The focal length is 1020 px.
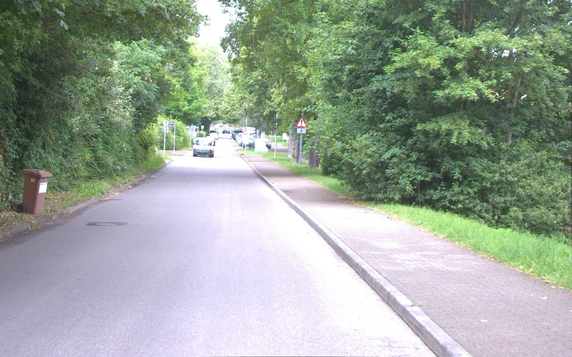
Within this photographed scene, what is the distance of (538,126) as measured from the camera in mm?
31534

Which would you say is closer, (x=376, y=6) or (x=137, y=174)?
(x=376, y=6)

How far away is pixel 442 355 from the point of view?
25.8 feet

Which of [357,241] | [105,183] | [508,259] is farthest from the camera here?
[105,183]

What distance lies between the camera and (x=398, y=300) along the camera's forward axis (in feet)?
34.1

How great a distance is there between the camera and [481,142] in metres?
26.0

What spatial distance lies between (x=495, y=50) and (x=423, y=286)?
48.0 ft

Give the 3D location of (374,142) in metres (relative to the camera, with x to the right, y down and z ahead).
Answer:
(2.49, -0.89, 28.07)

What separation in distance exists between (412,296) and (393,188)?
18.5 m

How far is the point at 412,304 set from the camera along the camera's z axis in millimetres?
9933

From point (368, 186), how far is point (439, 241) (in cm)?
1329

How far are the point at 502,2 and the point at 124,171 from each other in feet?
54.3

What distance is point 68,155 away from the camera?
27.0 meters

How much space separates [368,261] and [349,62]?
14.3 m

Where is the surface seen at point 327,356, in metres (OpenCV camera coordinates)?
(0.34, 1.40, 7.91)

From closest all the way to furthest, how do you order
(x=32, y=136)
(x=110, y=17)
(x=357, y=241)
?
1. (x=357, y=241)
2. (x=110, y=17)
3. (x=32, y=136)

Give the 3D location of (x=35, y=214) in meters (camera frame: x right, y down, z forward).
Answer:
(-5.03, 0.80, 20.71)

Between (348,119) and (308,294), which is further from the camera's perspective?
(348,119)

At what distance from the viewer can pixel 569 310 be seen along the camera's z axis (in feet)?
32.1

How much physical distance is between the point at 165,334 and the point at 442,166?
20.5 meters

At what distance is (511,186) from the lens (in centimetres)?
2698

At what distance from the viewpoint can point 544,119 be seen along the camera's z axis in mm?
29041

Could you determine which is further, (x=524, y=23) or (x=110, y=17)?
(x=524, y=23)
